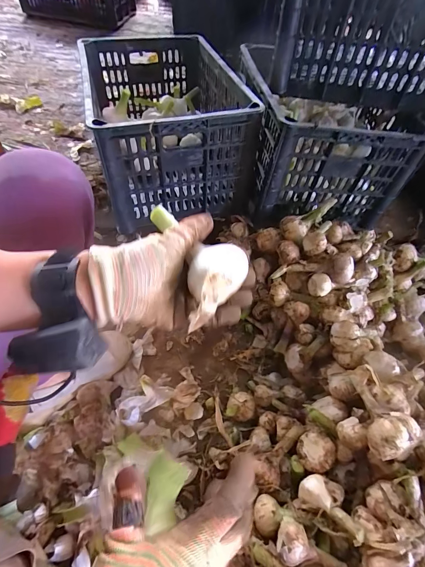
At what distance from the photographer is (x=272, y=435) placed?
0.52 metres

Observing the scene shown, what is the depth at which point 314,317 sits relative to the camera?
0.58 m

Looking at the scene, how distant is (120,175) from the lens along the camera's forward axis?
1.684ft

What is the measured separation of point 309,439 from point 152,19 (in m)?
1.61

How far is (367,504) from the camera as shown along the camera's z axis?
0.39 metres

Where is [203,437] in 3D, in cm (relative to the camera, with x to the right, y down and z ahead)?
(-1.6, 27.4, 53.8)

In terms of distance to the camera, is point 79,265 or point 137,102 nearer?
point 79,265

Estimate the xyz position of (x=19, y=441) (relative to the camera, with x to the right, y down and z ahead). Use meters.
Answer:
(-0.292, 0.238, 0.455)

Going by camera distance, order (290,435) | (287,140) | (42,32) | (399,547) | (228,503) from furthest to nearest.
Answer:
(42,32), (287,140), (290,435), (399,547), (228,503)

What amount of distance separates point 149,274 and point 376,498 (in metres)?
0.41

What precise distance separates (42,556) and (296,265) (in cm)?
59.0

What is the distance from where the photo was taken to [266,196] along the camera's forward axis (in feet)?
1.96

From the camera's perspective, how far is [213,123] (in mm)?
503

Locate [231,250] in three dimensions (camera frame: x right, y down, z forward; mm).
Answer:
(18, -31, 284)

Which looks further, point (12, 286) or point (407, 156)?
point (407, 156)

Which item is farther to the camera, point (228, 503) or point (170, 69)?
point (170, 69)

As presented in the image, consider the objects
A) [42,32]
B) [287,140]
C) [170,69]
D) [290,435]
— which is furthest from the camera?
[42,32]

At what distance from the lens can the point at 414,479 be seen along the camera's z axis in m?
0.37

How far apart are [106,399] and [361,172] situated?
645 millimetres

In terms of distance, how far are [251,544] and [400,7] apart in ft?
2.68

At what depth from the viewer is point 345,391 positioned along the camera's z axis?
0.46m

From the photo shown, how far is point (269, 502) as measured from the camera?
0.41 metres

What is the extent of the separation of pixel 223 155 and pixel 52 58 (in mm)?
884
